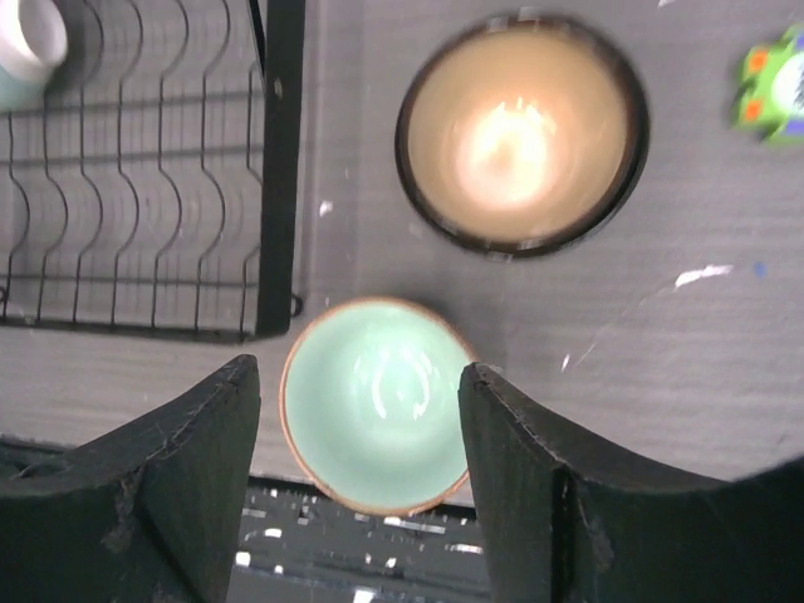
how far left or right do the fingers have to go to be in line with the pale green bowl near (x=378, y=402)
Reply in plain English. 0.009 meters right, more or less.
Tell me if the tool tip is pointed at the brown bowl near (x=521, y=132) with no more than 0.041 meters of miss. no
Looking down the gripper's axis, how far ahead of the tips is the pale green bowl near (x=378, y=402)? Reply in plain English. The pale green bowl near (x=378, y=402): 0.089 meters.
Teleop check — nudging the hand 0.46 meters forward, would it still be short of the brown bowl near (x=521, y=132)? no
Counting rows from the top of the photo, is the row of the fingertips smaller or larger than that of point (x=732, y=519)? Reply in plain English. The row number is smaller for the fingertips.
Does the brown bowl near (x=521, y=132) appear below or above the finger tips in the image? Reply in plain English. The brown bowl near (x=521, y=132) appears above the finger tips in the image.
